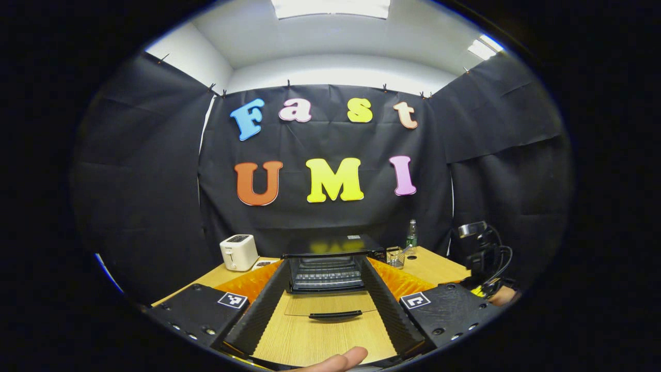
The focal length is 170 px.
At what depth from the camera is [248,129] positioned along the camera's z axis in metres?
0.911

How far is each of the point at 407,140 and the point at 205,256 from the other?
159.3 centimetres

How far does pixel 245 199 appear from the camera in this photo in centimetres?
88.0

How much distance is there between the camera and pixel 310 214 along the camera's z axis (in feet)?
2.954

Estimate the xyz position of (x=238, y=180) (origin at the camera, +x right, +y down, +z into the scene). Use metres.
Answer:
(-0.535, -0.065, 0.883)

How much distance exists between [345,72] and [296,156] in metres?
1.056

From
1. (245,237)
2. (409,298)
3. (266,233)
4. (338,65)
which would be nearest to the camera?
(409,298)

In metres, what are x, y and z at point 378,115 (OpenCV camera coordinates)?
(0.348, -0.581, 0.997)

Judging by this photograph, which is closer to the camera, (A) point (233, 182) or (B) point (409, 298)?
(B) point (409, 298)

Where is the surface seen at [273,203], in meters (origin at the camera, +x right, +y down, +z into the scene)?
(-0.310, 0.084, 0.891)

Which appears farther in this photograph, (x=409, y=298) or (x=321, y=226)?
(x=321, y=226)

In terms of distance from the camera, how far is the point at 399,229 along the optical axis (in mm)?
926

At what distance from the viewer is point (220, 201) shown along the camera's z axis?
84.9cm

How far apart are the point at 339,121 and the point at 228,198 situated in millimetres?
881

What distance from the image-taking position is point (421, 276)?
466 millimetres

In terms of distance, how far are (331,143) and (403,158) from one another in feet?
1.548

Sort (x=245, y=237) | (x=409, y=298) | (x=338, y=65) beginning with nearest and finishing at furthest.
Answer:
(x=409, y=298), (x=245, y=237), (x=338, y=65)

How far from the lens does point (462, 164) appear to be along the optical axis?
2.729ft

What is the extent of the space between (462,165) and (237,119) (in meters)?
1.572

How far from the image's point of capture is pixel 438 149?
96.2cm

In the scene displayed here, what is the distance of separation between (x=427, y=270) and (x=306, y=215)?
0.686 m

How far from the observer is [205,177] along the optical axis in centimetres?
82.4

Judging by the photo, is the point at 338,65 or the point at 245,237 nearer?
the point at 245,237
